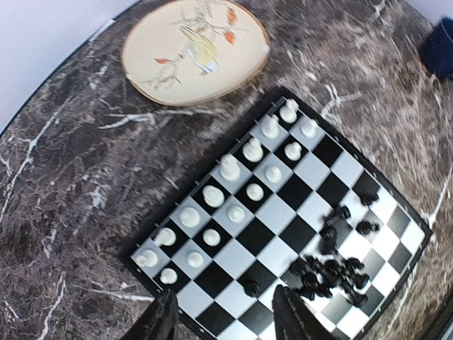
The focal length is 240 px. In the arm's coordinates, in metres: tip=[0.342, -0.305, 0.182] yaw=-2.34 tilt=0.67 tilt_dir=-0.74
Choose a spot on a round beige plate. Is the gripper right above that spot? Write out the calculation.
Round beige plate: pixel (192, 51)
Spot straight below the gripper: (228, 260)
Gap right in the image ≈ -0.043 m
Gap up in the image ≈ 0.264 m
Image right, in the arm's axes = (cos(yaw), sin(yaw)) = (cos(-2.34), sin(-2.34)) = (-0.696, -0.718)
Image up, in the arm's axes = (-sin(yaw), cos(yaw)) = (0.718, -0.696)
Move = gap right × image right + gap up × image up = -0.043 × (-0.696, -0.718) + 0.264 × (0.718, -0.696) = (0.219, -0.153) m
Goal = tip + move = (0.342, -0.305) + (0.219, -0.153) = (0.561, -0.458) m
Distance to move = √(0.219² + (-0.153)²) = 0.267 m
Lined up (within 0.02 m)? 0.267 ≥ 0.02, so no
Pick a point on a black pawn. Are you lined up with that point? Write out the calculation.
Black pawn: pixel (250, 287)
Spot straight below the gripper: (228, 260)
Gap right in the image ≈ 0.023 m
Gap up in the image ≈ -0.029 m
Image right, in the arm's axes = (cos(yaw), sin(yaw)) = (cos(-2.34), sin(-2.34)) = (-0.696, -0.718)
Image up, in the arm's axes = (-sin(yaw), cos(yaw)) = (0.718, -0.696)
Move = gap right × image right + gap up × image up = 0.023 × (-0.696, -0.718) + (-0.029) × (0.718, -0.696) = (-0.037, 0.004) m
Goal = tip + move = (0.342, -0.305) + (-0.037, 0.004) = (0.305, -0.301) m
Distance to move = √((-0.037)² + 0.004²) = 0.037 m
Lined up (within 0.02 m)? 0.037 ≥ 0.02, so no
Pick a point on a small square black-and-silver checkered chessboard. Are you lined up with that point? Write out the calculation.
Small square black-and-silver checkered chessboard: pixel (279, 230)
Spot straight below the gripper: (228, 260)
Gap right in the image ≈ 0.054 m
Gap up in the image ≈ 0.030 m
Image right, in the arm's axes = (cos(yaw), sin(yaw)) = (cos(-2.34), sin(-2.34)) = (-0.696, -0.718)
Image up, in the arm's axes = (-sin(yaw), cos(yaw)) = (0.718, -0.696)
Move = gap right × image right + gap up × image up = 0.054 × (-0.696, -0.718) + 0.030 × (0.718, -0.696) = (-0.016, -0.060) m
Goal = tip + move = (0.342, -0.305) + (-0.016, -0.060) = (0.326, -0.365) m
Distance to move = √((-0.016)² + (-0.060)²) = 0.062 m
Lined up (within 0.02 m)? 0.062 ≥ 0.02, so no
